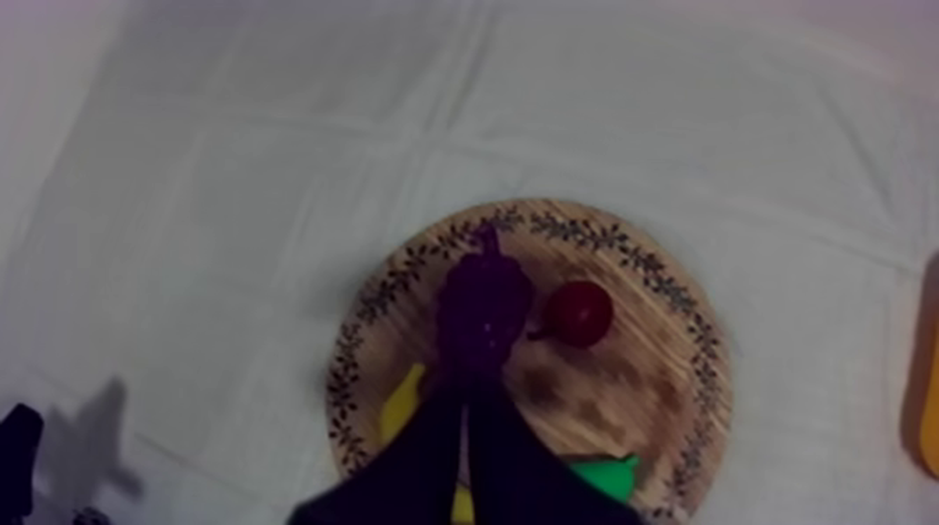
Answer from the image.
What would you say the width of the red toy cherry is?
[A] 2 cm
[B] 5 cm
[B] 5 cm
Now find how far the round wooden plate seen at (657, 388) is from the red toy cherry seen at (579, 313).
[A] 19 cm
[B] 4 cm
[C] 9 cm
[C] 9 cm
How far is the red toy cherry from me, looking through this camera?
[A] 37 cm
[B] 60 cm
[A] 37 cm
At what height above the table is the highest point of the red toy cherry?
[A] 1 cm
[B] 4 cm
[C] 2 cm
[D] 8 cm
[B] 4 cm
